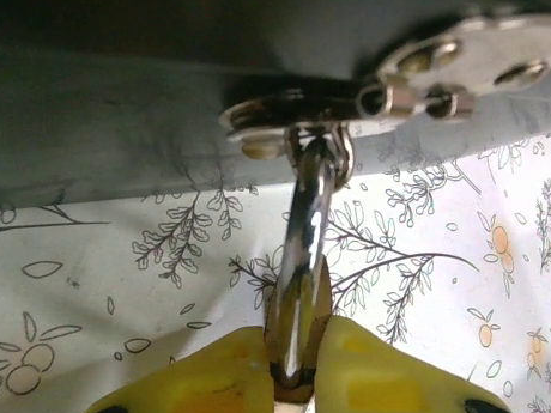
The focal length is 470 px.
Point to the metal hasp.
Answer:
(427, 83)

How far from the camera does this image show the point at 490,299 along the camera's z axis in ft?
0.587

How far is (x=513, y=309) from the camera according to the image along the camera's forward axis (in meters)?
0.188

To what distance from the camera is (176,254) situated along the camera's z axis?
0.339 feet

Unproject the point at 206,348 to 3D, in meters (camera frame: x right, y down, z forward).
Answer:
(-0.012, 0.025, 0.083)

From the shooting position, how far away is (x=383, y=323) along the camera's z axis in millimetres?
140

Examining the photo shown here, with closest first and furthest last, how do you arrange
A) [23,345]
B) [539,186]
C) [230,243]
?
[23,345] → [230,243] → [539,186]

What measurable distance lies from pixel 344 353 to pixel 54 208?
2.35 inches

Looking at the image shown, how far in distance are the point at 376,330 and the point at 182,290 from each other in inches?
2.49

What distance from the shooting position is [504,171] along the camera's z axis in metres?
0.207

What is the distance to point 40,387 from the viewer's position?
84 millimetres

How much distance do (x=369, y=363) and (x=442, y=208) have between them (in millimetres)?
108

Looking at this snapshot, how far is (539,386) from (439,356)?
0.069 meters

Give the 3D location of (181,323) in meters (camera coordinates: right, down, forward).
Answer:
(-0.020, 0.025, 0.101)

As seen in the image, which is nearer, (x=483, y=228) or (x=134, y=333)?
(x=134, y=333)

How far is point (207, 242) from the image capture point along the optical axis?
10.9 centimetres

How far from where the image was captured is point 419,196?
0.163 meters
